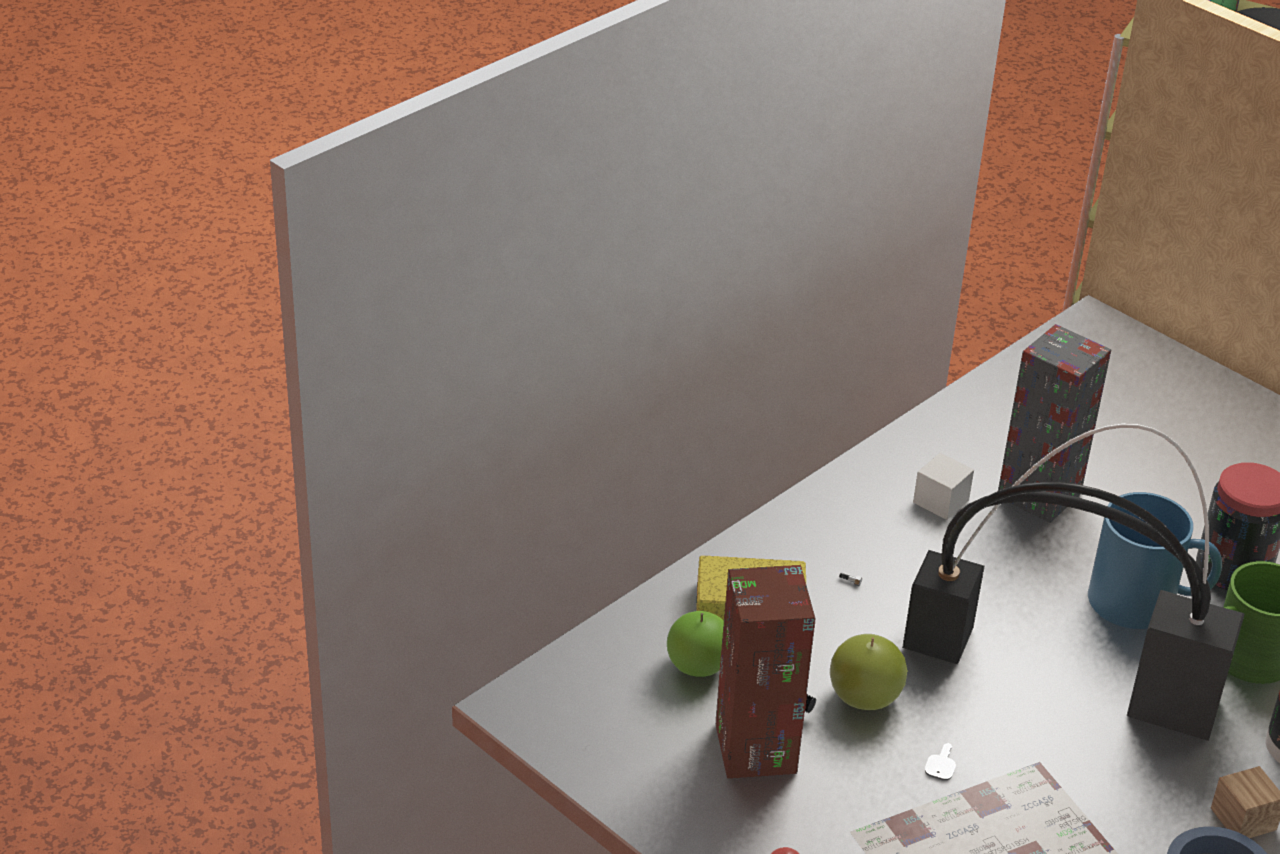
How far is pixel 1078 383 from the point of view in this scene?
2.271 metres

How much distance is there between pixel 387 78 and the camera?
454.8cm

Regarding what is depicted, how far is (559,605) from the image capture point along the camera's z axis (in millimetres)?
2568

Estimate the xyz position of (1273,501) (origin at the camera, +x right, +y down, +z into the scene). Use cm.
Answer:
(63.8, 7.5, 224.4)

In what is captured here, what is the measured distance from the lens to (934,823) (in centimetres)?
204.5

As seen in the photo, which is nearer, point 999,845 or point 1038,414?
point 999,845

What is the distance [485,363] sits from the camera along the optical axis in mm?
2255

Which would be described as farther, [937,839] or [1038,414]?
[1038,414]

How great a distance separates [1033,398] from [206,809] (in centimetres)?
131.3

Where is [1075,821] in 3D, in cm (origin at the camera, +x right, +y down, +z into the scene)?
(40.2, 36.4, 205.4)

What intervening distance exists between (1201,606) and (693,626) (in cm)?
47.9

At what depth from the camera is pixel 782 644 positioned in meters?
1.978

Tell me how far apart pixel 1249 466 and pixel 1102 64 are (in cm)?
257.7

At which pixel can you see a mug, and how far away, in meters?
(1142, 563), 2.208 meters

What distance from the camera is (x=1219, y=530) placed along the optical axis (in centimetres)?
227.5

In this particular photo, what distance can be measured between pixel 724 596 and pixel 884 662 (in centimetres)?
18.9

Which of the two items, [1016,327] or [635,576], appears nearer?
[635,576]

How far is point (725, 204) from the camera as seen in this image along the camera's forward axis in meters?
2.431
